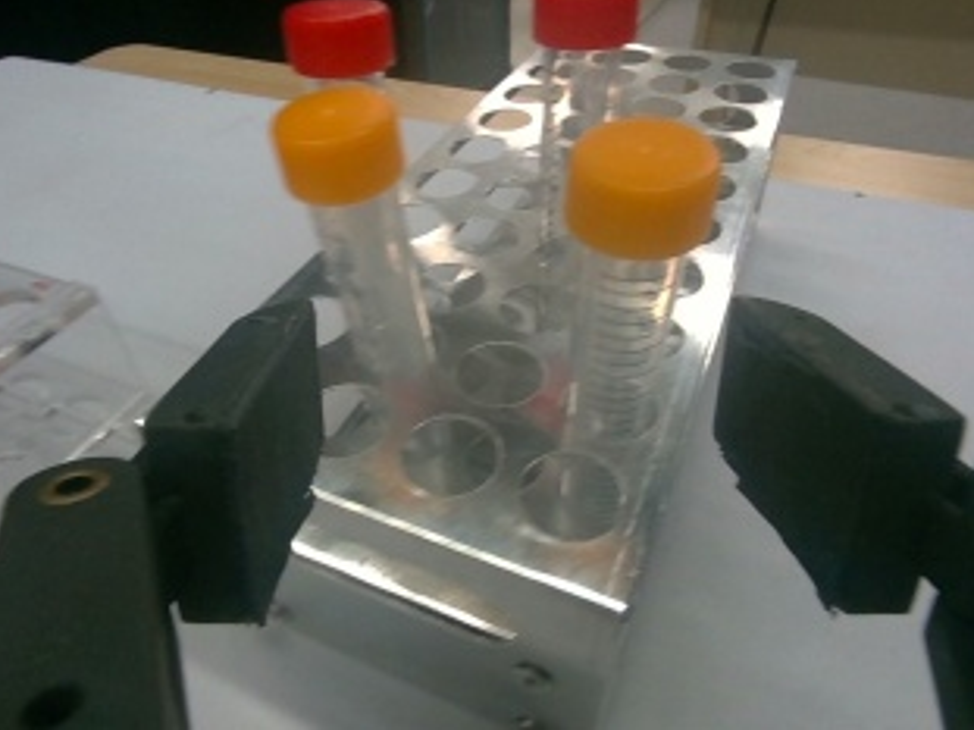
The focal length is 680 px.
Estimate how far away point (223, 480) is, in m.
0.07
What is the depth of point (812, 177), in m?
0.38
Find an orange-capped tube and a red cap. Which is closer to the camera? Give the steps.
Orange-capped tube: at (646, 164), depth: about 9.2 cm
Red cap: at (336, 26), depth: about 12.9 cm
Comparison: 9.2 < 12.9
Answer: orange-capped tube
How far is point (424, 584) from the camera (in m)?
0.13
